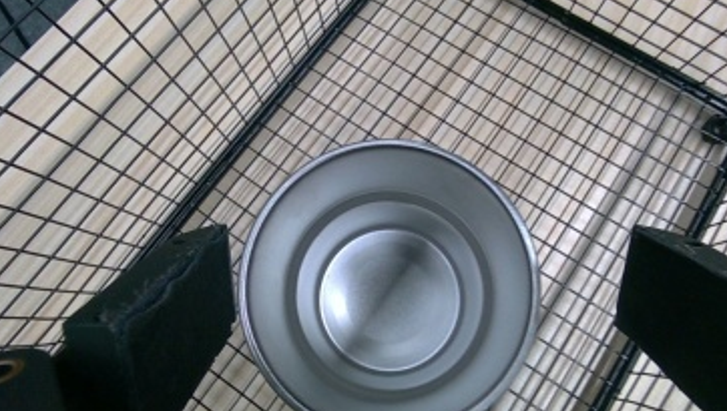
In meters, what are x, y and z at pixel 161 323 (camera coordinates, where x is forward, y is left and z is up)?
(0.065, 0.030, -0.017)

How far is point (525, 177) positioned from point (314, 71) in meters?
0.123

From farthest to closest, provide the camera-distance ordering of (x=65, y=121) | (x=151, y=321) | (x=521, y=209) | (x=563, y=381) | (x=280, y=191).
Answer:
1. (x=65, y=121)
2. (x=521, y=209)
3. (x=563, y=381)
4. (x=280, y=191)
5. (x=151, y=321)

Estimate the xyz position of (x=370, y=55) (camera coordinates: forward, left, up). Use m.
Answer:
(0.236, -0.004, 0.081)

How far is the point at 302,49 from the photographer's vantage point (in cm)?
23.2

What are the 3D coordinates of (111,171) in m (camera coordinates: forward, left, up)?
(0.229, 0.128, 0.017)

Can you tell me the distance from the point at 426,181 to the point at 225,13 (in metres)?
0.177

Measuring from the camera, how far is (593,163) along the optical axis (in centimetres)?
21.2

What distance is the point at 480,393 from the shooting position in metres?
0.107

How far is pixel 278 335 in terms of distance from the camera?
0.125 meters

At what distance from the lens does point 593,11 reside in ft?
0.759

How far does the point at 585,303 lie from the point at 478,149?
9.0 centimetres

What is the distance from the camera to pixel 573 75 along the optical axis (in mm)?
225

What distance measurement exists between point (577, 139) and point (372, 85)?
0.109 meters

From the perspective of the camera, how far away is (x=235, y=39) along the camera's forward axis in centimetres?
24.5

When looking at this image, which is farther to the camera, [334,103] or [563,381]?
[334,103]

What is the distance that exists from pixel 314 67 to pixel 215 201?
8.8 centimetres

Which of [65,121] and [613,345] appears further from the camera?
[65,121]

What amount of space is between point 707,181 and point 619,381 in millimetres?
109

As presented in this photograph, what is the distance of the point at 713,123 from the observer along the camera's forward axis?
20.8cm

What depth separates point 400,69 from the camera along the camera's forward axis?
0.233 meters

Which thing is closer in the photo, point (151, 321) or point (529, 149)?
point (151, 321)

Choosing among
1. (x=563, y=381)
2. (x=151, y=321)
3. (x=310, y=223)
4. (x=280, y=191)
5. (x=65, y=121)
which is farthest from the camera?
(x=65, y=121)
